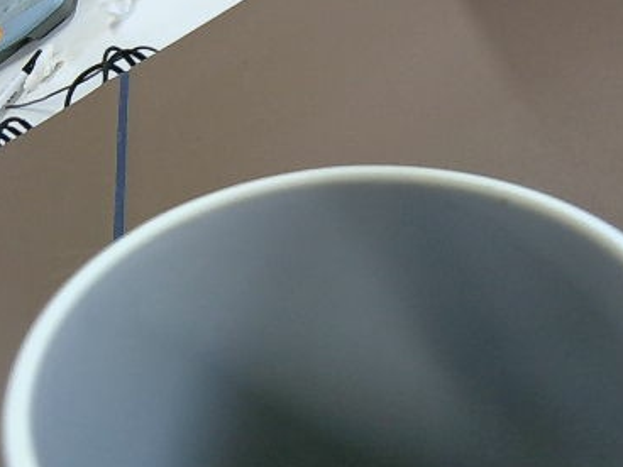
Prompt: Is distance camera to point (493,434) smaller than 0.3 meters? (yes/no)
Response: yes

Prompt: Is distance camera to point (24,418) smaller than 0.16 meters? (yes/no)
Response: yes

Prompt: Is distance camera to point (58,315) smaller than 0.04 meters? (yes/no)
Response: no

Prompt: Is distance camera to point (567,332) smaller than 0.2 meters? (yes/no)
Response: yes

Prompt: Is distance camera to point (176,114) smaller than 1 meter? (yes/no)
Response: yes

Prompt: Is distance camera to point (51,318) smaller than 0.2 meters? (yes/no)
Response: yes

